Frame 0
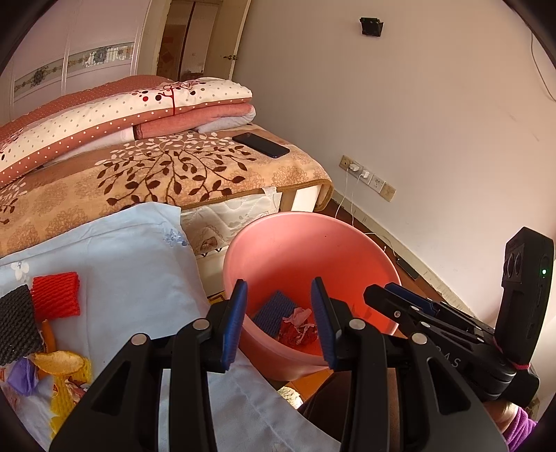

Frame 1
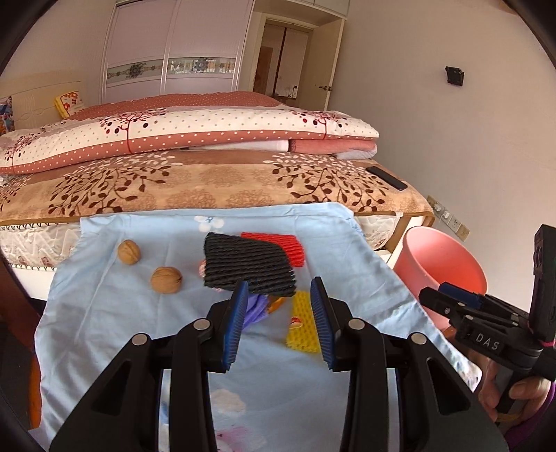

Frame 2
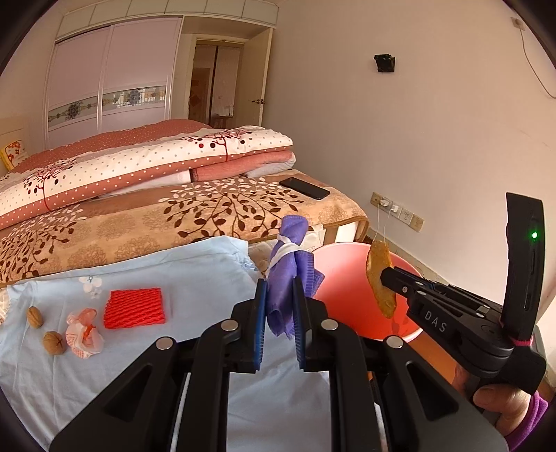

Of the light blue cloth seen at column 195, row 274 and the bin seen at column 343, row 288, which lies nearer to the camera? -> the light blue cloth
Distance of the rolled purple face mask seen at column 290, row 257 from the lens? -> roughly 13.4 cm
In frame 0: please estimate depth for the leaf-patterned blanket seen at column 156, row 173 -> roughly 36.0 cm
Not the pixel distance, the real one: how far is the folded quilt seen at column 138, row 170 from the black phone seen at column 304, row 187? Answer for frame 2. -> roughly 49.8 cm
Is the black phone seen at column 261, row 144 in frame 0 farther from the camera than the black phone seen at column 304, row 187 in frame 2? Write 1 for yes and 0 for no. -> 0
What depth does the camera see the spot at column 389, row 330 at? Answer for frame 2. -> roughly 35.3 cm
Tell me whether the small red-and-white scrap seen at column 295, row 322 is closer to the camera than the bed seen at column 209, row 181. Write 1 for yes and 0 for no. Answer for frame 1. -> 1
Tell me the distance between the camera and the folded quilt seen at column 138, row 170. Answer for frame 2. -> roughly 48.2 cm
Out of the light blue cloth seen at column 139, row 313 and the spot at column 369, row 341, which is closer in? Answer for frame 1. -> the spot at column 369, row 341
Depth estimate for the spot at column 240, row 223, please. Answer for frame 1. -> roughly 35.0 cm
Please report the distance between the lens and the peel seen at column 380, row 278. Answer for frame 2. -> roughly 18.9 cm
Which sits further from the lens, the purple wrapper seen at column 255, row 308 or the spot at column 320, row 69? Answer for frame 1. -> the spot at column 320, row 69
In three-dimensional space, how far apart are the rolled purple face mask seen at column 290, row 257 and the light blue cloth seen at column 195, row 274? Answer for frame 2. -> roughly 23.8 cm
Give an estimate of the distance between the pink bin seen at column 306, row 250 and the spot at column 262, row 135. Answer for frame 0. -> roughly 43.1 cm
